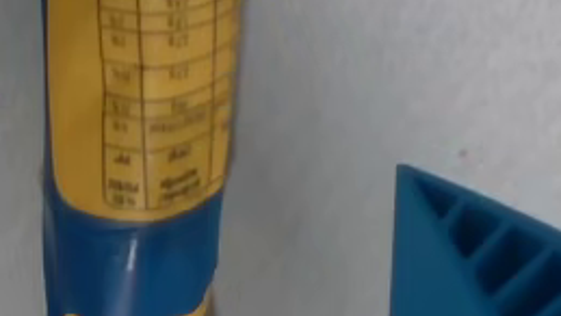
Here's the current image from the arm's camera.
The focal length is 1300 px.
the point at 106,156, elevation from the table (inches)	1.3
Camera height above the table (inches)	9.0
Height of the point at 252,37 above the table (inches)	0.0
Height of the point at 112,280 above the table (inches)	1.4
